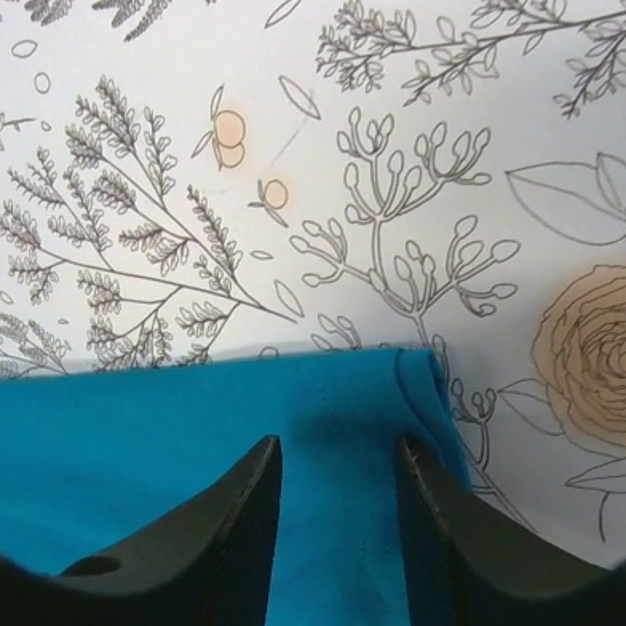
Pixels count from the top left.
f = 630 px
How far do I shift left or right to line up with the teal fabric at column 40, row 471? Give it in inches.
4.3 left
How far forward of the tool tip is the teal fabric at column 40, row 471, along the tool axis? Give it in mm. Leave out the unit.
36
